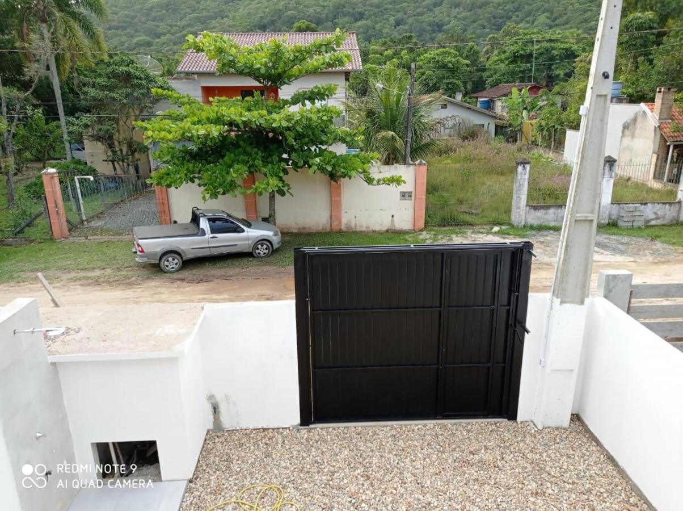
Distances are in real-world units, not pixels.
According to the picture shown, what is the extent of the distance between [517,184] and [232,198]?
8.62 metres

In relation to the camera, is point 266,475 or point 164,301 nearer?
point 266,475

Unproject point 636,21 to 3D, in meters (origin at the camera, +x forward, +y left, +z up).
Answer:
(25.86, -16.26, 12.88)

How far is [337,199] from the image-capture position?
14.3m

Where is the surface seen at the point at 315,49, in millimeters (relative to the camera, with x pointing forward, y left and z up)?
(11578, 651, 5079)

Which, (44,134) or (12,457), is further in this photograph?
(44,134)

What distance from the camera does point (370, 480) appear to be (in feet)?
16.2

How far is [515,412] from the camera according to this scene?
19.1 ft

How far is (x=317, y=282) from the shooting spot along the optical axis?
5.38m

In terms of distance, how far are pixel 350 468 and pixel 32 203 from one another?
16774mm

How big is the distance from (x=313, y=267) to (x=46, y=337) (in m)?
2.89

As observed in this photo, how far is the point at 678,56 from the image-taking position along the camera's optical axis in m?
21.7

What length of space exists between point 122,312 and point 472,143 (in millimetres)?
21293

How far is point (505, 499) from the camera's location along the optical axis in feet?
15.3

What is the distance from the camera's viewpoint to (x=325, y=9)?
4691cm

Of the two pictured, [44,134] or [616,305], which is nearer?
[616,305]

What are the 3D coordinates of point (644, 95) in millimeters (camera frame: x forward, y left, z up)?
(25266, -16342, 8637)

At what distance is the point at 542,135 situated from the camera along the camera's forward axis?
29.1 metres

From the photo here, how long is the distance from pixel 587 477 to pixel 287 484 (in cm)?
315

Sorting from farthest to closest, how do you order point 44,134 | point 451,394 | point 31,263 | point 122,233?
1. point 44,134
2. point 122,233
3. point 31,263
4. point 451,394

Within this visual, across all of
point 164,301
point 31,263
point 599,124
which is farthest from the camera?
point 31,263

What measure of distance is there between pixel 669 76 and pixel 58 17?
27429mm

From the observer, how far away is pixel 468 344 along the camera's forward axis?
18.5 ft
